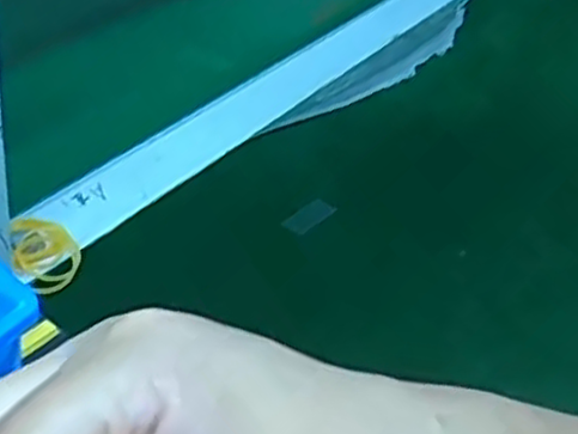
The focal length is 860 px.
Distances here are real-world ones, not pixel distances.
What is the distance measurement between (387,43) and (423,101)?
7.1cm

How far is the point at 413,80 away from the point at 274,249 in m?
0.216

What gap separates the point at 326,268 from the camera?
0.456 m

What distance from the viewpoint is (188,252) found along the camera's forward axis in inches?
17.78

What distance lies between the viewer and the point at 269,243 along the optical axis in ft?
1.539

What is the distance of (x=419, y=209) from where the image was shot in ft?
1.582

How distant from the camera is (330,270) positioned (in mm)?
458

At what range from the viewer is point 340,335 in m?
0.445

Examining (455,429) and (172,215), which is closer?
(455,429)

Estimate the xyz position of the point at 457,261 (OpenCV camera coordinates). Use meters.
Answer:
(0.092, 0.024, 0.471)

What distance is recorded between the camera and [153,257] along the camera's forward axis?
441mm

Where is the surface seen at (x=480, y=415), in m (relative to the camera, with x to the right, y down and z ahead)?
(0.048, 0.049, 0.217)

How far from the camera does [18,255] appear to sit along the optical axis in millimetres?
412

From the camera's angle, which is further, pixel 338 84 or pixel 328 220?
pixel 338 84

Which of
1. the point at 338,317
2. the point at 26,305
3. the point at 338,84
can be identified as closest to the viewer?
the point at 26,305

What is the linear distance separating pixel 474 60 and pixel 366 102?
0.361 feet

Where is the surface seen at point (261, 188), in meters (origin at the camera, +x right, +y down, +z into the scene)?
(-0.016, -0.017, 0.500)

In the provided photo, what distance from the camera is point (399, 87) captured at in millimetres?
614

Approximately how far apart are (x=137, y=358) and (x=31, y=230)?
0.273 meters

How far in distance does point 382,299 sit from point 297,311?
0.046 m

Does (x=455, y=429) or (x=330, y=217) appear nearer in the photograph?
(x=455, y=429)

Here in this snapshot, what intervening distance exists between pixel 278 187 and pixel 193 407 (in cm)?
34.0

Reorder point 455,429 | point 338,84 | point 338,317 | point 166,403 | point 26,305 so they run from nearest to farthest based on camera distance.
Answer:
point 166,403 < point 455,429 < point 26,305 < point 338,317 < point 338,84
